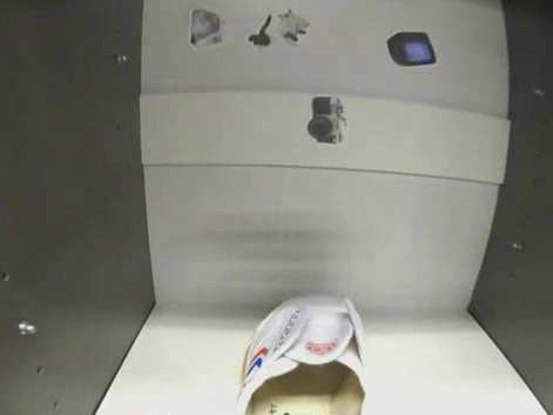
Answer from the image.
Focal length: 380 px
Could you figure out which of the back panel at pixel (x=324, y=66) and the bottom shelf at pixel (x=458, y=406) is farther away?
the back panel
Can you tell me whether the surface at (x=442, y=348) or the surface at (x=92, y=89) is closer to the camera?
the surface at (x=92, y=89)
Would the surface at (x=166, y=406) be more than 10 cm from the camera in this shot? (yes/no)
yes
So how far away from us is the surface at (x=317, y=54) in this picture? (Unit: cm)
approx. 30.7 cm
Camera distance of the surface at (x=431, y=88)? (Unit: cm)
approx. 31.1 cm
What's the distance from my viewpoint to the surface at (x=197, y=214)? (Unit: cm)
approx. 33.9 cm
